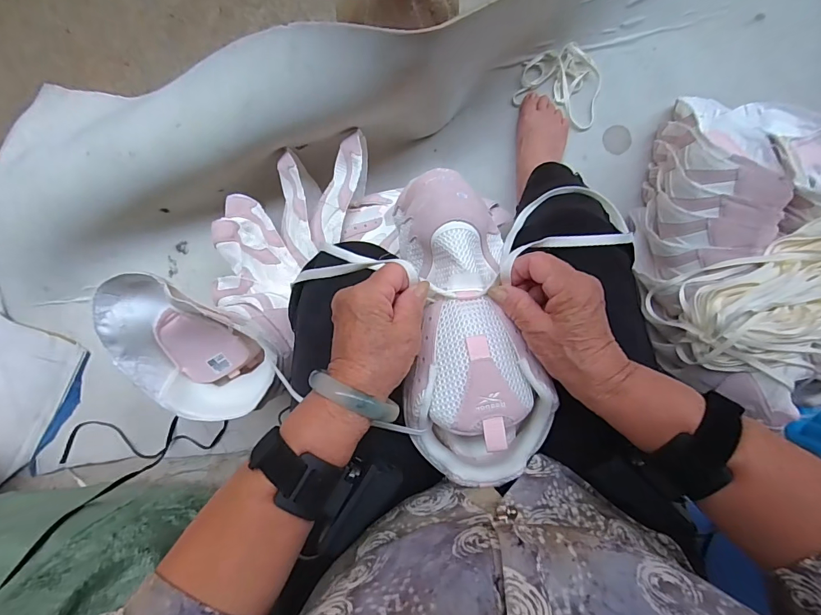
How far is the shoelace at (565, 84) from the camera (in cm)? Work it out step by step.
Endpoints: (523, 64), (599, 94)
Physical size ~ 14.0 cm
Apparent size = sqrt((599 - 523)**2 + (94 - 64)**2) = 82 px
Focal length ~ 420 px
Depth = focal length * physical size / apparent size = 420 * 14.0 / 82 = 71.7 cm
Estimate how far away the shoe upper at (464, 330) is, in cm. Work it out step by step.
Endpoints: (408, 184), (510, 481)
Physical size ~ 26.5 cm
Apparent size = sqrt((510 - 408)**2 + (481 - 184)**2) = 314 px
Depth = focal length * physical size / apparent size = 420 * 26.5 / 314 = 35.4 cm
